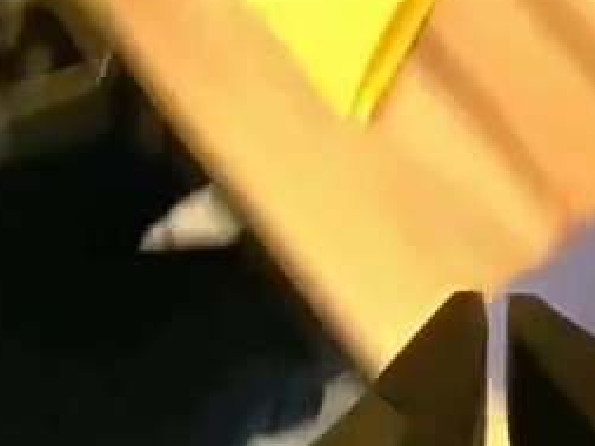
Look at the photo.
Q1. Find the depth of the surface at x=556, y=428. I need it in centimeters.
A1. Approx. 7.5 cm.

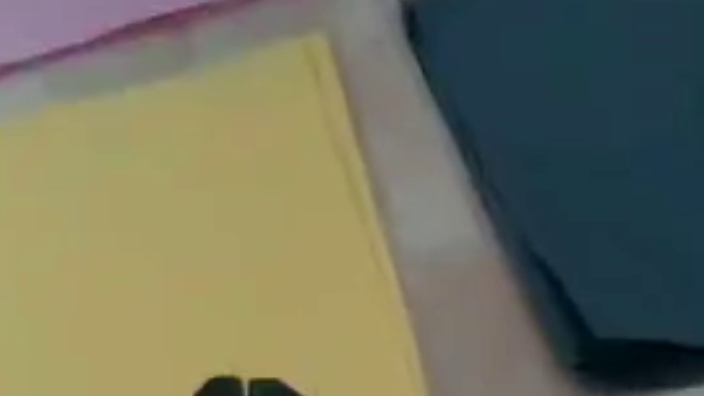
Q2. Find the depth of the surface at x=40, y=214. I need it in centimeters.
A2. Approx. 33.0 cm.

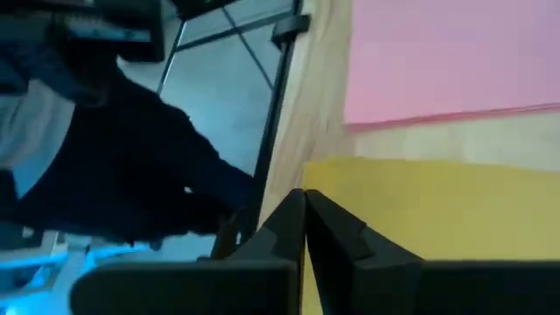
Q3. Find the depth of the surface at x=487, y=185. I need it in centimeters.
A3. Approx. 20.4 cm.

